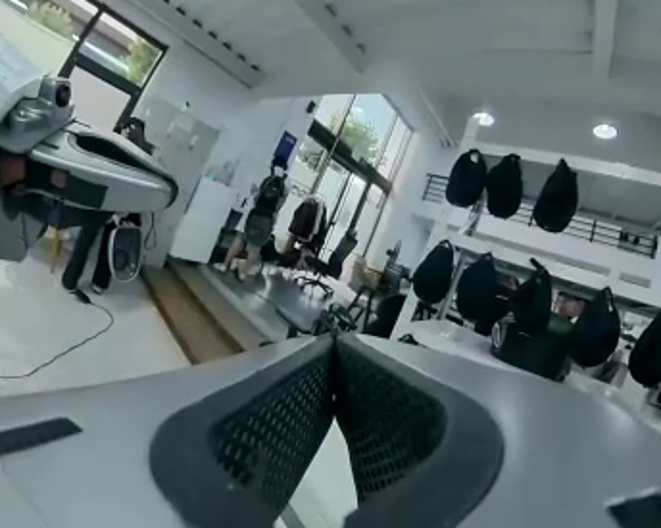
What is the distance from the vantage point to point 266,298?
3.480 metres

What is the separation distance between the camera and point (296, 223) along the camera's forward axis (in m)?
4.777

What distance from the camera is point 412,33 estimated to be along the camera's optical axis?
1.702 meters

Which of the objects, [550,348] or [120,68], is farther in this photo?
[120,68]

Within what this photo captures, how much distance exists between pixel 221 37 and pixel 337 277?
376.2 cm

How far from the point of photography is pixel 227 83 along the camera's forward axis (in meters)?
3.168

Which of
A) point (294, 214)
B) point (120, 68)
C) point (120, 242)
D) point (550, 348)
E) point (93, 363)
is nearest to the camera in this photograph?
point (550, 348)

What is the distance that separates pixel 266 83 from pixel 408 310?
136.72 inches

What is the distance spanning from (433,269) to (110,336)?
2.124 m

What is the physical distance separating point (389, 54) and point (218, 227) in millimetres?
2738

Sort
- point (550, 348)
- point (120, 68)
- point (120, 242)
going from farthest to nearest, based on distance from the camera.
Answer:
point (120, 68) → point (120, 242) → point (550, 348)

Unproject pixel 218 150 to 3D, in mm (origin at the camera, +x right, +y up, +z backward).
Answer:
(-1482, 1420, -3433)

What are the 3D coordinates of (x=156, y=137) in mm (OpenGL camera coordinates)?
(-1877, 1263, -2626)

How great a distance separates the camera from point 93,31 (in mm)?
2042

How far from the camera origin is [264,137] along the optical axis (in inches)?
149.49

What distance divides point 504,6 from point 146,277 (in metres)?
3.762

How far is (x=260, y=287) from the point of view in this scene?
378.5 cm

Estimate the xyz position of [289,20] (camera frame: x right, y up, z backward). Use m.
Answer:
(-0.398, 2.152, -2.003)

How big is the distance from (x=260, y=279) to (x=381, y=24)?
348.2 centimetres

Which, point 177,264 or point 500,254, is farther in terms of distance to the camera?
point 177,264

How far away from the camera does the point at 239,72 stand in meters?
3.122

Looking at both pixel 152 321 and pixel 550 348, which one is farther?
pixel 152 321

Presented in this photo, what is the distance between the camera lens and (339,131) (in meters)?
4.786
